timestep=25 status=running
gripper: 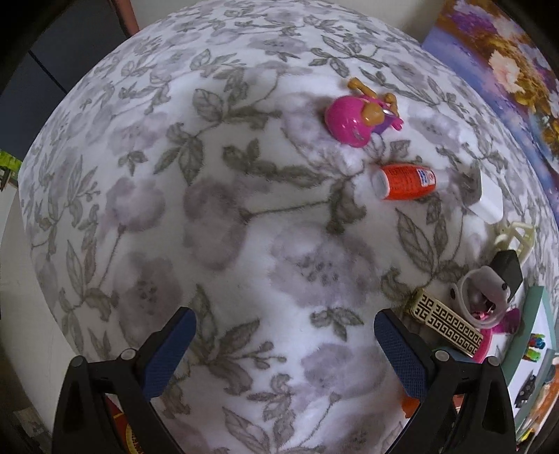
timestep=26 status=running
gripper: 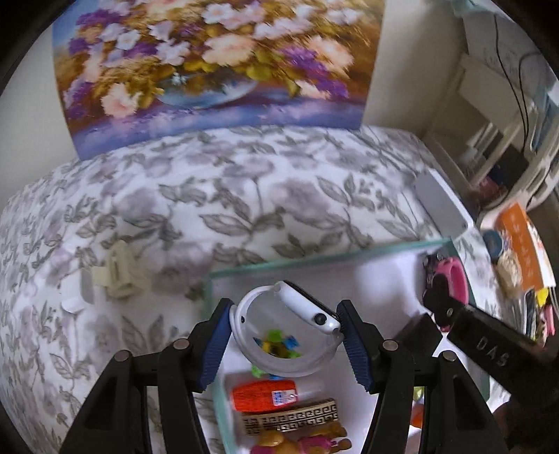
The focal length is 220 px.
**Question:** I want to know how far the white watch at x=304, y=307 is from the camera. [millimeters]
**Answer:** 100

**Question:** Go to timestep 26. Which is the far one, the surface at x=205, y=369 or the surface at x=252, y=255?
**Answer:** surface at x=252, y=255

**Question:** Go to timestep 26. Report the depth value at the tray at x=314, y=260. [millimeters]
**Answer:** 188

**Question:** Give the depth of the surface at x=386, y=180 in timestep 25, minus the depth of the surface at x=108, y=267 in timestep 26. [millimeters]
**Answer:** -41

